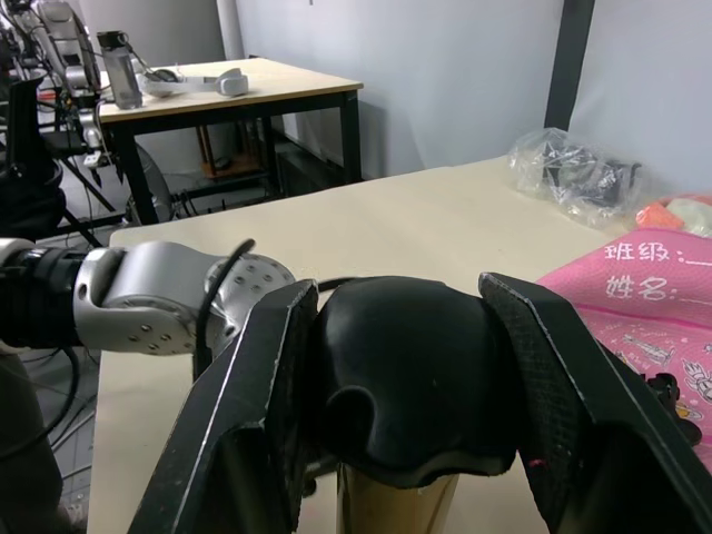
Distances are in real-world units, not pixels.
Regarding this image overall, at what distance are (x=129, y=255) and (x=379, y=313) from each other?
0.241m

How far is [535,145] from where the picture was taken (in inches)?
26.73

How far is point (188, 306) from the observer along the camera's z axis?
24.5cm

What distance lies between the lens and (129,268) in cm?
26.1

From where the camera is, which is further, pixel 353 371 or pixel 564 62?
pixel 564 62

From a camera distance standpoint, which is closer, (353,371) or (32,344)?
(353,371)

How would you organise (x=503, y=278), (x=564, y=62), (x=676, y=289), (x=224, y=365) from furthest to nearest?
(x=564, y=62) → (x=676, y=289) → (x=503, y=278) → (x=224, y=365)

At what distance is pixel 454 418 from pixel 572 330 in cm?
2.3

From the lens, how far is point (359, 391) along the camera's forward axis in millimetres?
68

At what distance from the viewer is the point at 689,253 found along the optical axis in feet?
0.752

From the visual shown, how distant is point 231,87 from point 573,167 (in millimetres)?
974

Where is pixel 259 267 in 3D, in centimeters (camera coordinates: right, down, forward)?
(-5.6, 0.2, 25.7)

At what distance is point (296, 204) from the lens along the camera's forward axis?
707mm

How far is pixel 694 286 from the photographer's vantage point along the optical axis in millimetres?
222

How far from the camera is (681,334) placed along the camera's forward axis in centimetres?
22.2

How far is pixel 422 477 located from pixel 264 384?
2.7 centimetres

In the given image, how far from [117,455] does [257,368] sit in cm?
31.2

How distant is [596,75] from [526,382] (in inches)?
37.88

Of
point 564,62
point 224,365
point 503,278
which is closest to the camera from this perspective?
point 224,365

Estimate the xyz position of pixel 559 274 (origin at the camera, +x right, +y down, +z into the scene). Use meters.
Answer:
(0.117, 0.006, 0.249)

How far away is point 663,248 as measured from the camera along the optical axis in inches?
9.23

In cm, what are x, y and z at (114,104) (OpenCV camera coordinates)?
(-69.6, -46.2, 125.0)

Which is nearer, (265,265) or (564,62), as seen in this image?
(265,265)
